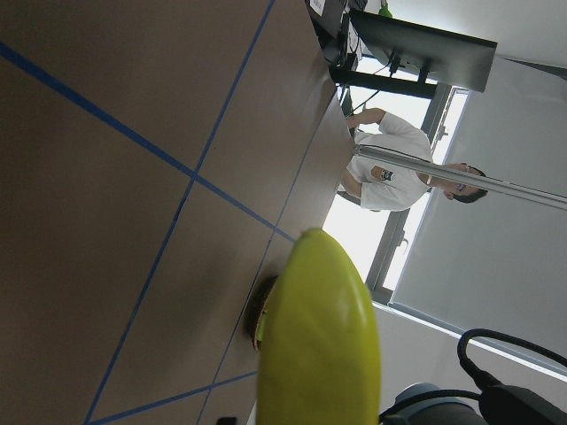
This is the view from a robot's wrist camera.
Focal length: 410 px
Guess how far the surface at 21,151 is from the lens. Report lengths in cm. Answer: 38.3 centimetres
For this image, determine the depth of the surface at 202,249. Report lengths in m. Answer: 0.733 metres
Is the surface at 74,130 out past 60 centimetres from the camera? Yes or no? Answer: no
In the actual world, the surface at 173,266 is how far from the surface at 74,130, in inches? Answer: 11.7 inches
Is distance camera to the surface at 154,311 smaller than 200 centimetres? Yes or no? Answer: yes
